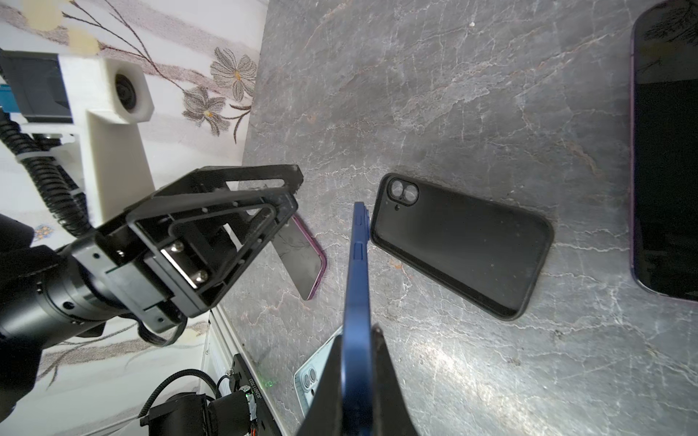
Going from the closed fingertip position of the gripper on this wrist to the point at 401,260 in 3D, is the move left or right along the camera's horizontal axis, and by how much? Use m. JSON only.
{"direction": "right", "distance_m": 0.042}

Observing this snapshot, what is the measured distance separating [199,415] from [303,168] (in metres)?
0.379

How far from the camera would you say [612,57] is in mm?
150

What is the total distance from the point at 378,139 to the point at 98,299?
0.853 feet

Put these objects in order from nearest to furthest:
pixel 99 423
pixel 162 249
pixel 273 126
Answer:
1. pixel 162 249
2. pixel 273 126
3. pixel 99 423

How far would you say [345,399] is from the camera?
0.205 feet

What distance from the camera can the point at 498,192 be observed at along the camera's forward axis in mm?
188

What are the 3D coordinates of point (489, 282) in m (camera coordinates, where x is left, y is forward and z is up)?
(-0.100, 0.187, -0.052)

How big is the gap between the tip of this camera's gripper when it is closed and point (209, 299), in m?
0.106

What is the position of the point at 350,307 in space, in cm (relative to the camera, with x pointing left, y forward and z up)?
(0.2, 7.5, -2.8)

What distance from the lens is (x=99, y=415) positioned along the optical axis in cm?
55.8

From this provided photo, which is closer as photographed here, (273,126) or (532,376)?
(532,376)

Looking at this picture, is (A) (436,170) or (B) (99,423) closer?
(A) (436,170)

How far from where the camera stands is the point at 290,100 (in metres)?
0.444

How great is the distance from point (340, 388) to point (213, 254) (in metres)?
0.124

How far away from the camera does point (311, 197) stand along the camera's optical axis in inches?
14.57

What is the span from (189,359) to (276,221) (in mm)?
740

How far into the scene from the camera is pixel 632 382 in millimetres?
134

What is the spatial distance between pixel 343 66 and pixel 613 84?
282mm

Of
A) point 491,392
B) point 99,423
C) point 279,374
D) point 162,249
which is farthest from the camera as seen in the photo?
point 99,423

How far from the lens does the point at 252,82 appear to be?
0.616 metres

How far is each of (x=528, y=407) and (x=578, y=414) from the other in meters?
0.026

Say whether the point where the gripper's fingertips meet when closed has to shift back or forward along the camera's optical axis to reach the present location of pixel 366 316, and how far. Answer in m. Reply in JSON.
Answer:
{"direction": "back", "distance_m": 0.021}

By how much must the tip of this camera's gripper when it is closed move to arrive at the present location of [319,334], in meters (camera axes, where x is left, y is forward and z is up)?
(0.051, 0.237, -0.108)

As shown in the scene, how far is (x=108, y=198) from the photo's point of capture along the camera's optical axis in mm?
136

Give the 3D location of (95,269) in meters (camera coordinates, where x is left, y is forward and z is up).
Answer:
(0.142, 0.133, -0.030)
